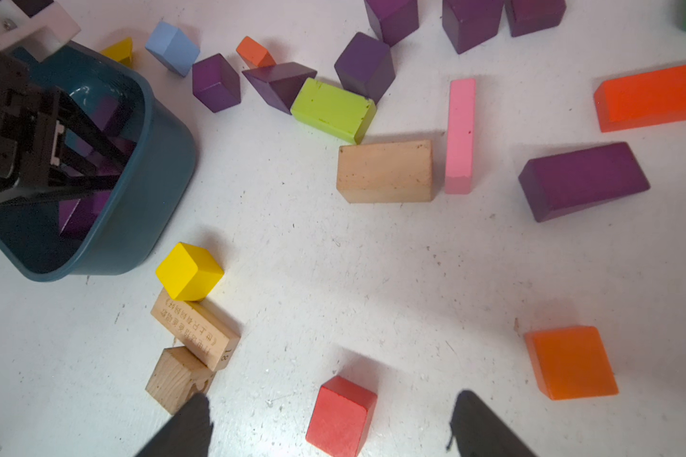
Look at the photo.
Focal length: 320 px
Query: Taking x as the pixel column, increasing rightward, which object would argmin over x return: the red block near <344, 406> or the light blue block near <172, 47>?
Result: the light blue block
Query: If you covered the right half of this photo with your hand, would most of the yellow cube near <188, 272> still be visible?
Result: yes
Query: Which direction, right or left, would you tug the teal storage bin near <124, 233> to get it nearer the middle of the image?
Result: right
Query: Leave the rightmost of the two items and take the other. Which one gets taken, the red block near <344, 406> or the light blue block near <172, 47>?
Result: the light blue block
